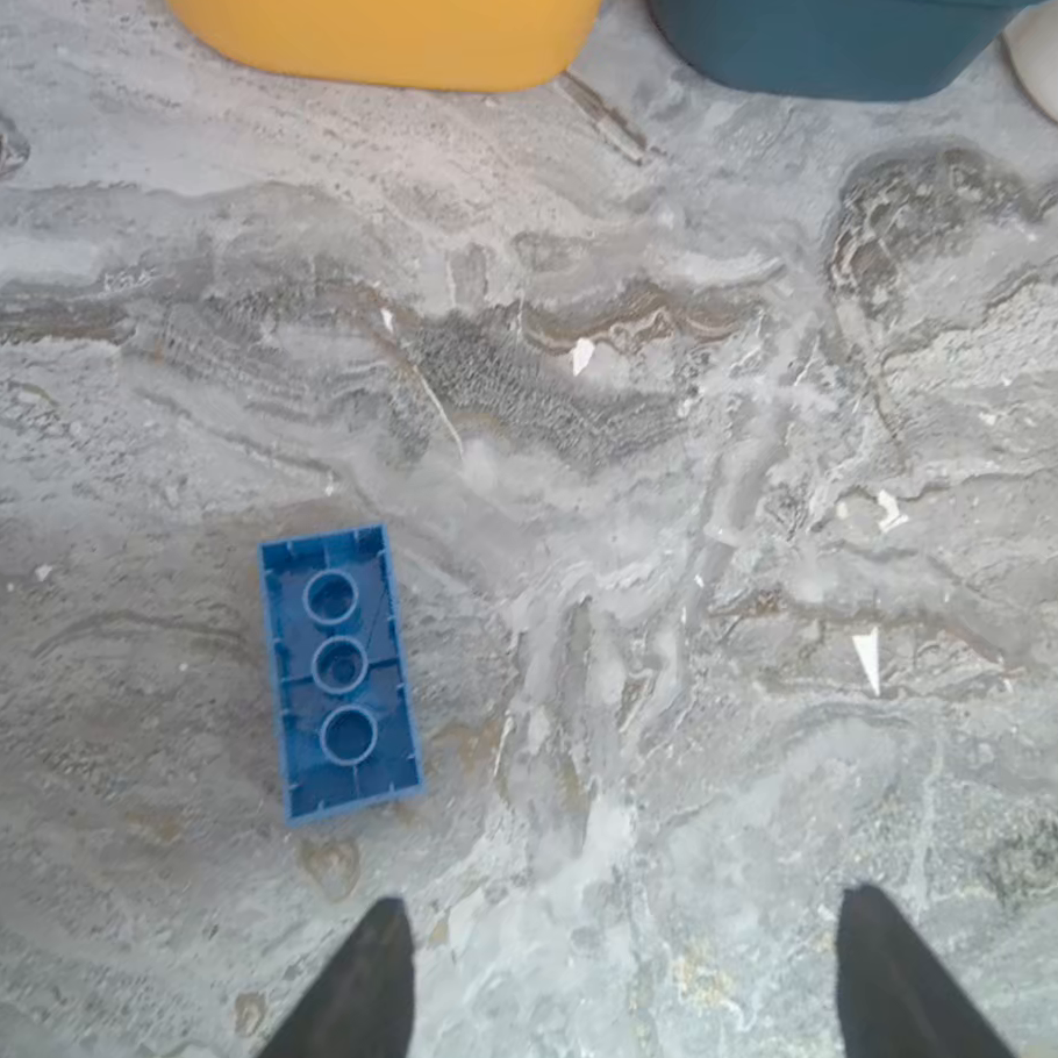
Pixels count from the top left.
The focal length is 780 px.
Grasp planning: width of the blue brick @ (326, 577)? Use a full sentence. The real-world width of the blue brick @ (326, 577) is close to 0.03 m.
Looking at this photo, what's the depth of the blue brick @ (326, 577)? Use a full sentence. Relative to the camera, the blue brick @ (326, 577) sits at a depth of 0.20 m.
